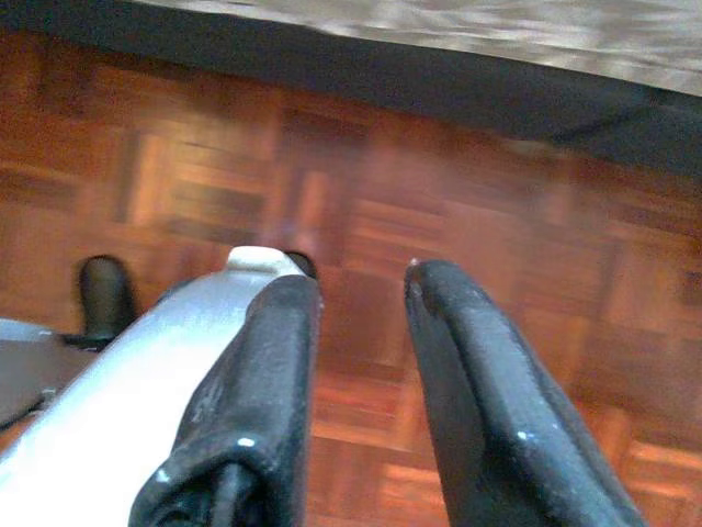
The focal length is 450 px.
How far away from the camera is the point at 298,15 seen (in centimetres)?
39.7

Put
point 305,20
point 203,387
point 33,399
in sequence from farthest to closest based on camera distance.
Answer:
1. point 305,20
2. point 33,399
3. point 203,387

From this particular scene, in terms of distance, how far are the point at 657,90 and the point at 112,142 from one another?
691 millimetres

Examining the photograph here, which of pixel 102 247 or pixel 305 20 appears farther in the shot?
pixel 102 247

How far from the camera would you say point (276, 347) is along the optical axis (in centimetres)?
6.4

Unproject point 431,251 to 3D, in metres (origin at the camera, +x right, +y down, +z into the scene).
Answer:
(0.136, -0.010, 0.699)

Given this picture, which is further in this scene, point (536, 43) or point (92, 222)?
point (92, 222)

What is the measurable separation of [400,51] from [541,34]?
127 millimetres

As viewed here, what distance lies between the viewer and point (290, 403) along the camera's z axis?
5.8 centimetres

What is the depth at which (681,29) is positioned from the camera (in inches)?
13.93

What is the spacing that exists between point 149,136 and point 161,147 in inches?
0.89

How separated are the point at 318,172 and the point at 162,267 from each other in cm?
27.8

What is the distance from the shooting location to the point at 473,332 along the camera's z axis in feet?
0.214

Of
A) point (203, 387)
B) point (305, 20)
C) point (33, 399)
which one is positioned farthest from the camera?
point (305, 20)

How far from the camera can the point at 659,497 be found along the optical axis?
77.3 cm

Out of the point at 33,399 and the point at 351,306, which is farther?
the point at 351,306

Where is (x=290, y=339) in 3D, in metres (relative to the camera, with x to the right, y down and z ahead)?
(-0.008, 0.012, 0.066)

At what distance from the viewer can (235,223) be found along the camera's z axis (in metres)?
0.668

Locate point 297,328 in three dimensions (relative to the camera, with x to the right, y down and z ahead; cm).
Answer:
(-0.8, 1.1, 6.9)

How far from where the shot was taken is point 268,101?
652 mm

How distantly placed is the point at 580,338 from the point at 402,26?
0.606m

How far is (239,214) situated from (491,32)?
0.429 m

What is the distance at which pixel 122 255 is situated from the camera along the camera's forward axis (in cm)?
66.0
